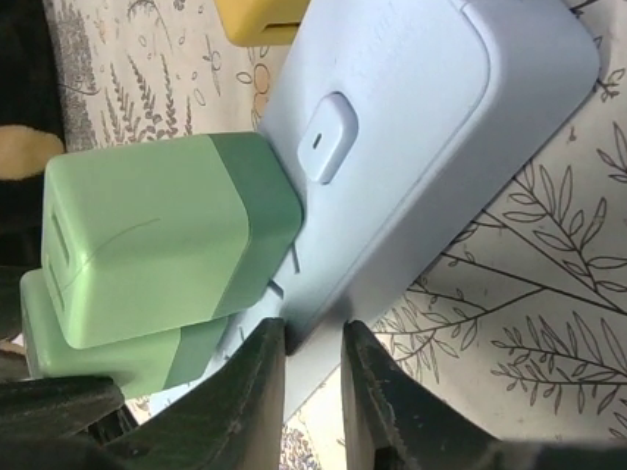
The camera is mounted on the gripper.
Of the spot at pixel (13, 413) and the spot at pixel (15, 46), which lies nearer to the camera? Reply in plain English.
Of the spot at pixel (13, 413) and the spot at pixel (15, 46), the camera is closer to the spot at pixel (13, 413).
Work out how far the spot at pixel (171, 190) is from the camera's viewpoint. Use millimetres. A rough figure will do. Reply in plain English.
The spot at pixel (171, 190) appears at a camera distance of 120mm.
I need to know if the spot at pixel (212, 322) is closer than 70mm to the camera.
no
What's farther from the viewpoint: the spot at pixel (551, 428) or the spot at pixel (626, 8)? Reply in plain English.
As for the spot at pixel (551, 428) and the spot at pixel (626, 8), the farther away is the spot at pixel (551, 428).
